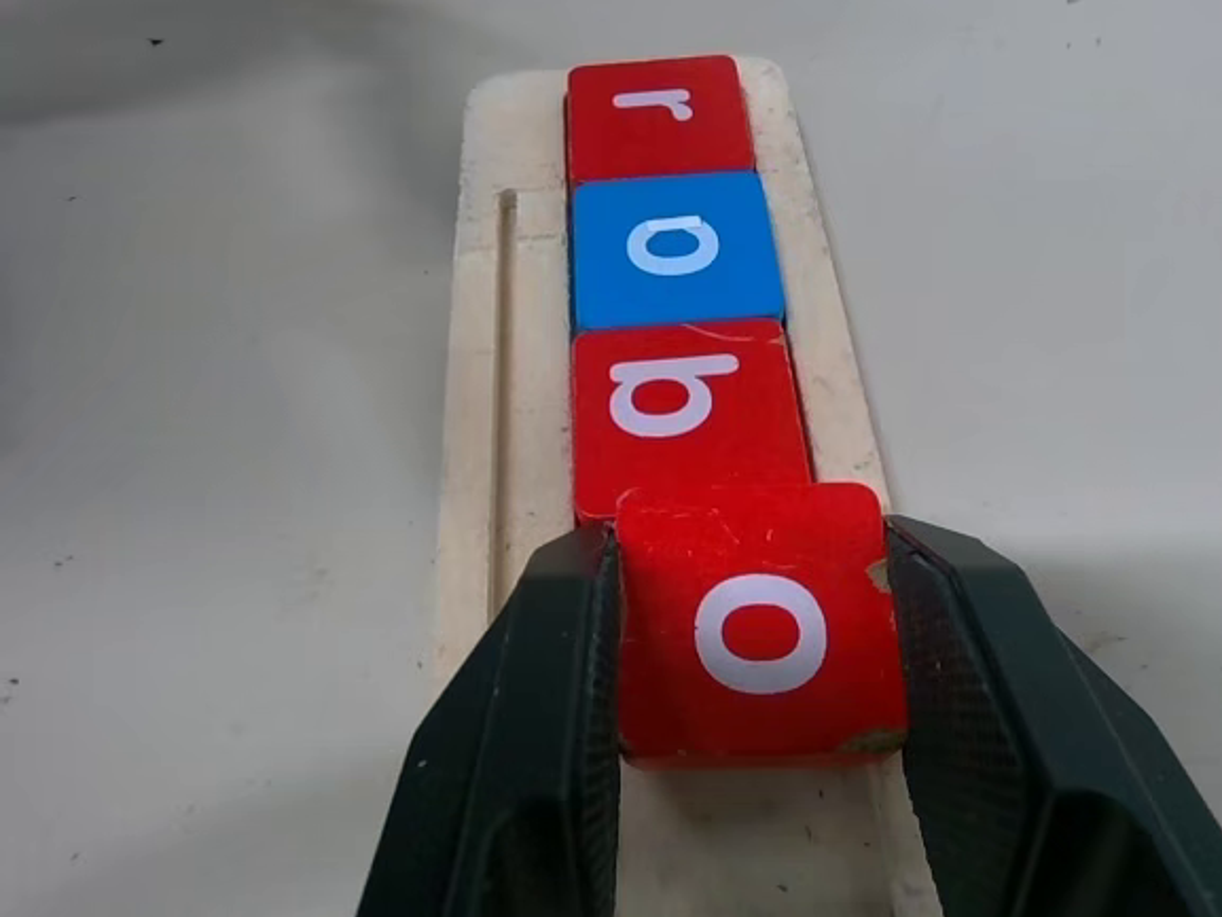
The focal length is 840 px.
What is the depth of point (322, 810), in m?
0.100
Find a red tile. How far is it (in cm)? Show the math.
Location: (657, 117)
Endpoints: (567, 125), (745, 112)
Size in pixels = sqrt((745 - 567)^2 + (125 - 112)^2) = 178 px
Actual size ≈ 3.1 cm
Distance = focal length * actual size / size in pixels = 840 * 3.1 / 178 = 14.6 cm
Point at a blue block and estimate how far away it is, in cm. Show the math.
Location: (670, 248)
Endpoints: (575, 256), (774, 244)
Size in pixels = sqrt((774 - 575)^2 + (256 - 244)^2) = 199 px
Actual size ≈ 3.1 cm
Distance = focal length * actual size / size in pixels = 840 * 3.1 / 199 = 13.1 cm
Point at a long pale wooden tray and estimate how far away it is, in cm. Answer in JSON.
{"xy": [750, 869], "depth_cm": 9.5}
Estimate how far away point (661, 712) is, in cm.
8.6
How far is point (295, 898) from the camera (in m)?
0.095
